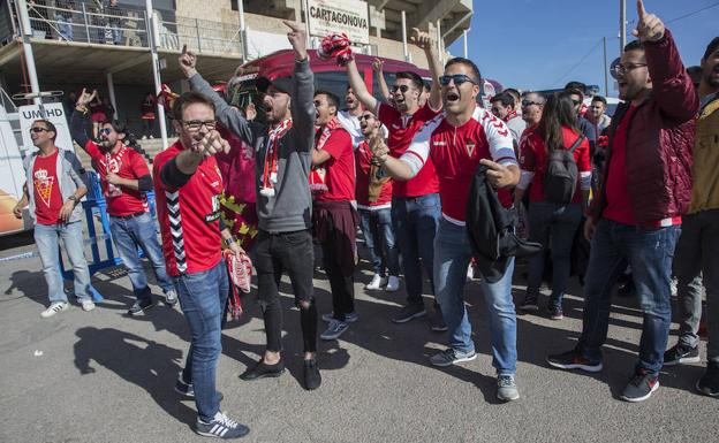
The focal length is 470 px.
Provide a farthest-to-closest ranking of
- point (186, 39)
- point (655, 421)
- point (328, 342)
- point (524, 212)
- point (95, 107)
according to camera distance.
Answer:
1. point (186, 39)
2. point (95, 107)
3. point (524, 212)
4. point (328, 342)
5. point (655, 421)

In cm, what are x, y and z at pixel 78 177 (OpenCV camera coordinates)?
(-308, -48, 511)

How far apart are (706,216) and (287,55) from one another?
688 centimetres

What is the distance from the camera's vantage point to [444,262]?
3.16 metres

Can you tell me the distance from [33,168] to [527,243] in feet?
16.4

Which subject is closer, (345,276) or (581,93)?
(345,276)

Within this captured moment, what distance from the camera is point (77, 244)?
5133mm

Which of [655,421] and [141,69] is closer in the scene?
[655,421]

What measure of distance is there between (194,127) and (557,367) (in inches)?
112

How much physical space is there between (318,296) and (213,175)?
263cm

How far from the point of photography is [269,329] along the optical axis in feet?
11.1

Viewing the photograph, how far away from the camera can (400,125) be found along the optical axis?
4293 millimetres

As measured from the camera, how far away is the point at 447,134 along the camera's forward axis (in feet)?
9.93

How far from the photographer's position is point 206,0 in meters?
21.2

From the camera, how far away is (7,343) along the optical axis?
4.35 m

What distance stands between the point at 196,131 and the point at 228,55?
18025 mm

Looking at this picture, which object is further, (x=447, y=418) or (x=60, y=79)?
(x=60, y=79)

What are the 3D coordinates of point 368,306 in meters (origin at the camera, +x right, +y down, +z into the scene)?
(0.09, 0.87, 4.76)

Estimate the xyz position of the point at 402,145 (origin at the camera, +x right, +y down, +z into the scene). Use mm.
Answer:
(393, -692, 4234)

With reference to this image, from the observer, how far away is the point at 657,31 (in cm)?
219

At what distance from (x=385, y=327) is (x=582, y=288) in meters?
2.27

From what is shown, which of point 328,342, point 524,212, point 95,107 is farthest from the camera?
point 95,107

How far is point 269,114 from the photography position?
321cm
